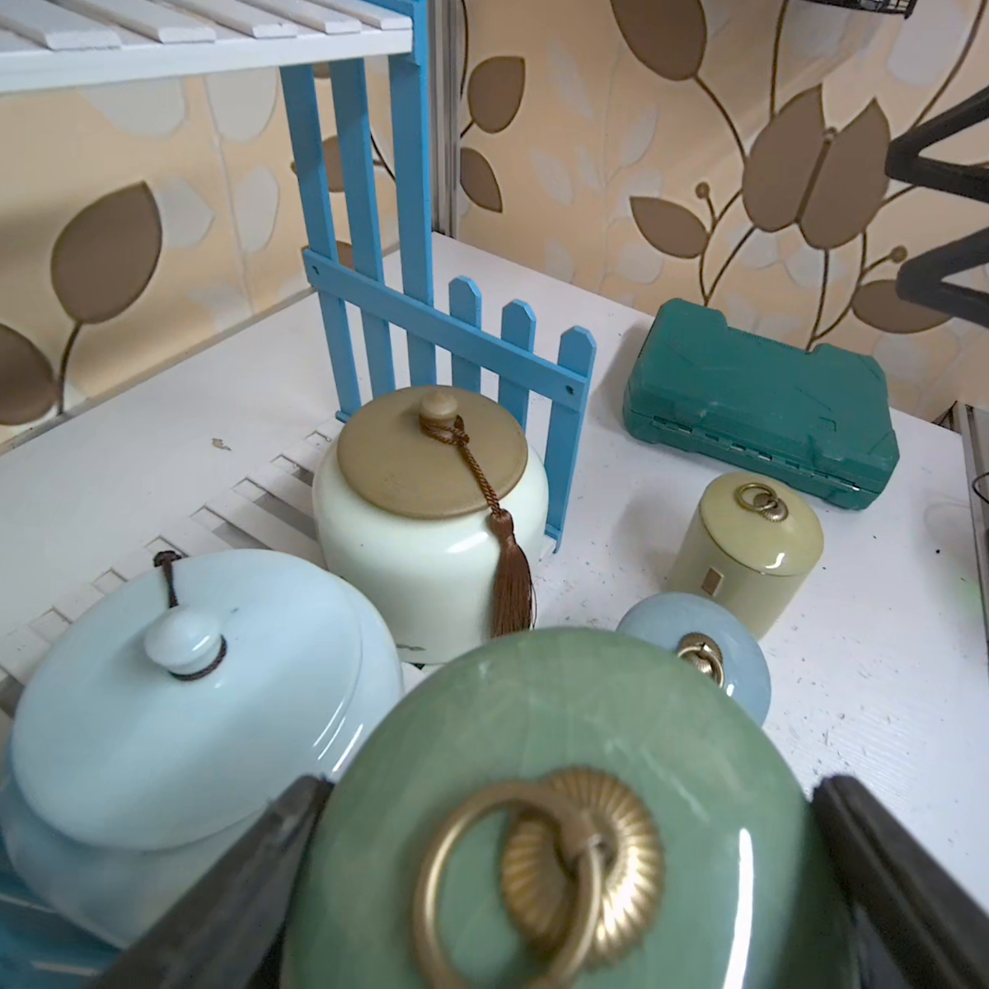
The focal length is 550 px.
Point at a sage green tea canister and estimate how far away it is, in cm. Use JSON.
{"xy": [570, 829], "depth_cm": 7.0}
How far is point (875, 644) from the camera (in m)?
0.41
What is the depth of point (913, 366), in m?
0.68
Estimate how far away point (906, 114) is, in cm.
55.0
